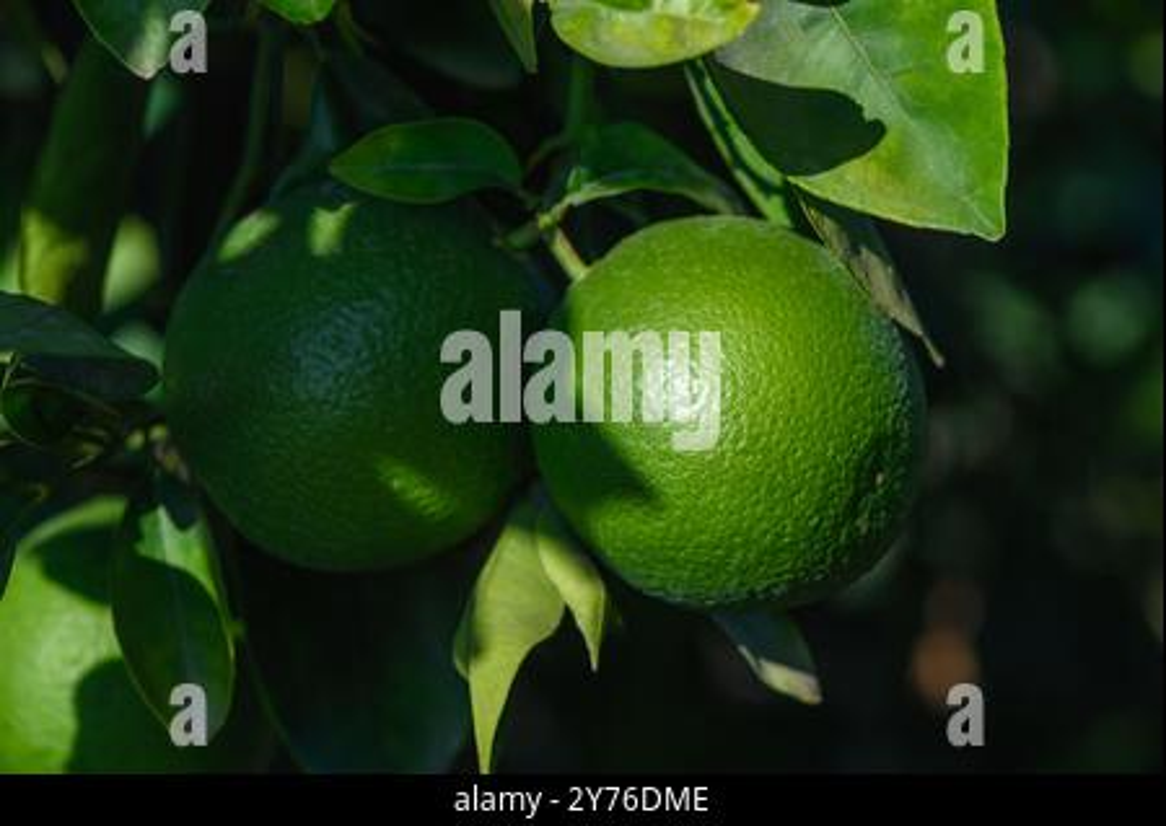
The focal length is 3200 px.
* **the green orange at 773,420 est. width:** 0.070 m.
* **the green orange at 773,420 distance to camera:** 0.576 m.
